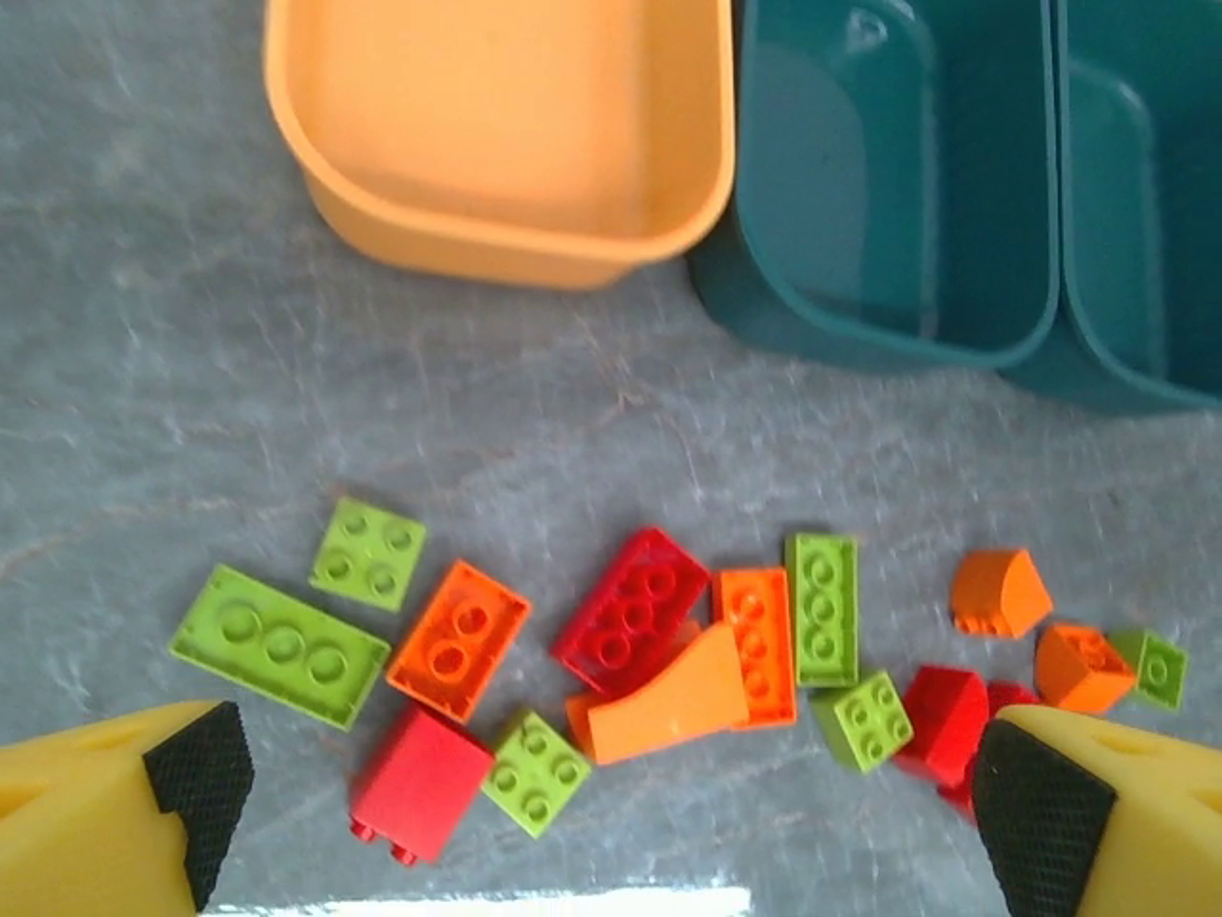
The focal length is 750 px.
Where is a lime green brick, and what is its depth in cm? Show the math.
Location: (371, 545)
Edge pixels: (323, 540), (414, 570)
Apparent span = sqrt((414 - 323)^2 + (570 - 540)^2) = 96 px
True span: about 3.2 cm
Depth = focal length * true span / apparent span = 750 * 3.2 / 96 = 25.0 cm
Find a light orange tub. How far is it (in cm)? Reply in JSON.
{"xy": [516, 142], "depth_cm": 32.2}
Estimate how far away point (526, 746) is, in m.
0.267
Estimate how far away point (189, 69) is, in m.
0.284
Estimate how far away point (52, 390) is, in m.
0.253
